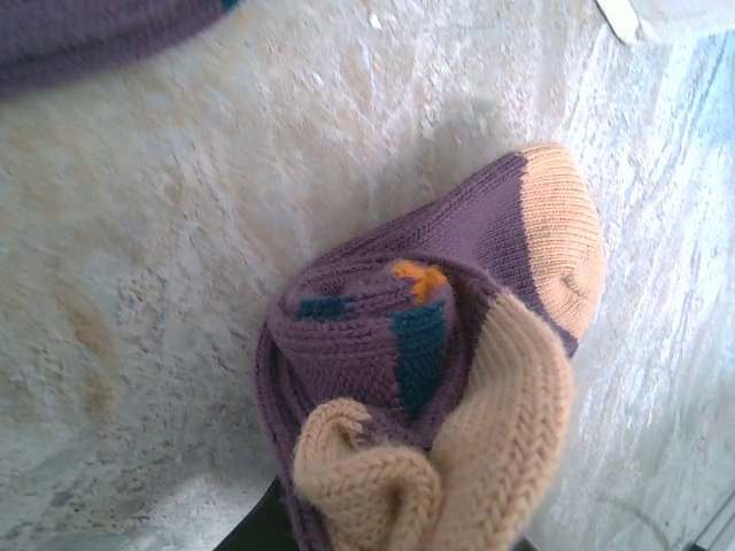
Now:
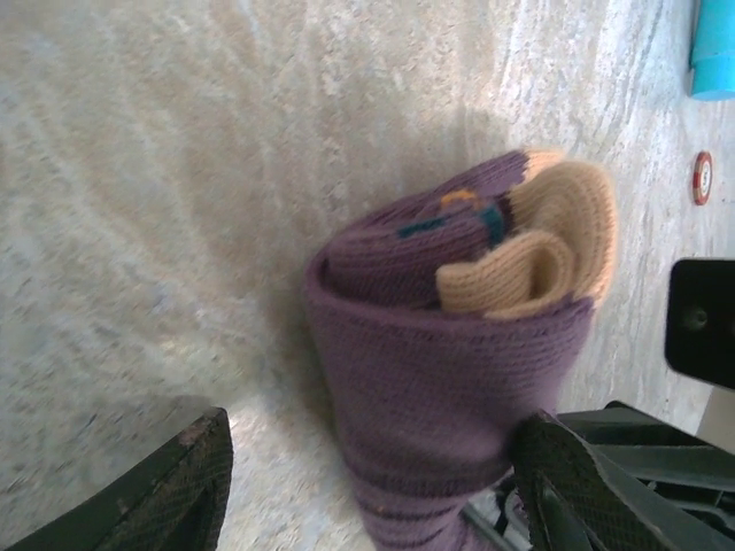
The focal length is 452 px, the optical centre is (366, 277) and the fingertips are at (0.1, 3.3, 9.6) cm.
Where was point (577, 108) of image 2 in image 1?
[636, 150]
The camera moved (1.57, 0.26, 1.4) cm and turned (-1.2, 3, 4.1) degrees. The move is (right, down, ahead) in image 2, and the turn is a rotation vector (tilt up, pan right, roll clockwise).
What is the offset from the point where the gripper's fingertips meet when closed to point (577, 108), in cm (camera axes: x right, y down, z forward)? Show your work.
Match in image 1: (636, 150)
Lens distortion: small
Without the rotation = (636, 150) rotated by (1.2, -3, -4.1) degrees = (597, 126)
Disparity in x = 597 - 577 = 20 px
Pixels from centre = 597 - 366 = 231 px
Depth = (focal length * move right - pixels from centre * move ahead) / disparity = (452 * 1.57 - 231 * 1.4) / 20 = (709.64 - 323.4) / 20 = 386.24 / 20 = 19.3 cm
Right of the camera ~ 9.2 cm
Down from the camera ~ -7.3 cm
From the fingertips = (right, down, depth) - fingertips = (9.2, -7.3, 19.3) - (0.1, 3.3, 9.6) = (9.1, -10.6, 9.7) cm
Is that point where the fingertips would close? no
